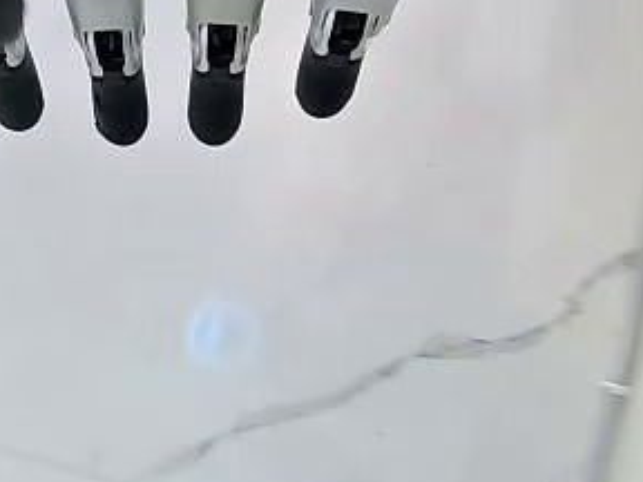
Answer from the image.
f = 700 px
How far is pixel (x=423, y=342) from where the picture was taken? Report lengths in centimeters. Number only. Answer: 49
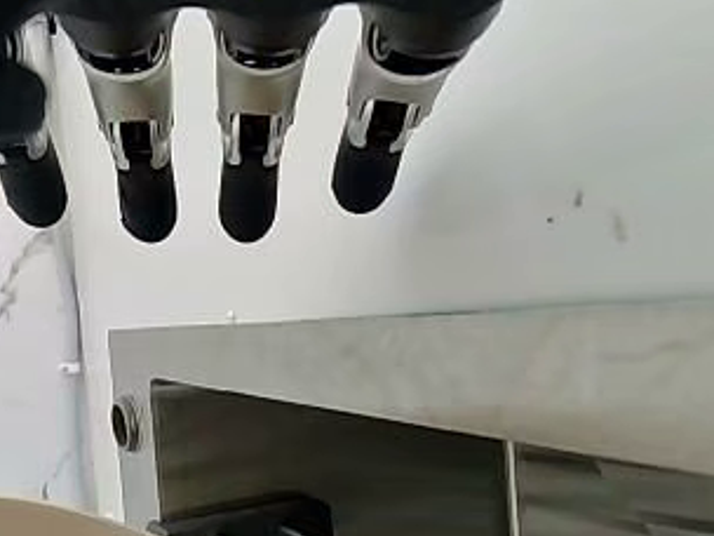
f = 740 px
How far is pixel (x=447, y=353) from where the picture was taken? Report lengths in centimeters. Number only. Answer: 16
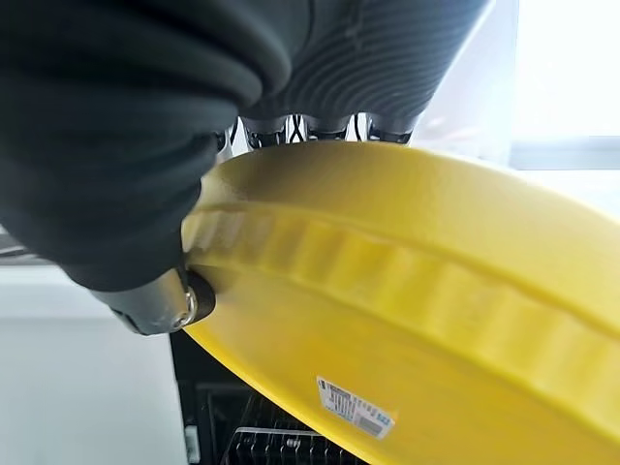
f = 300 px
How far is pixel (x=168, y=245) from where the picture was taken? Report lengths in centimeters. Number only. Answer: 7
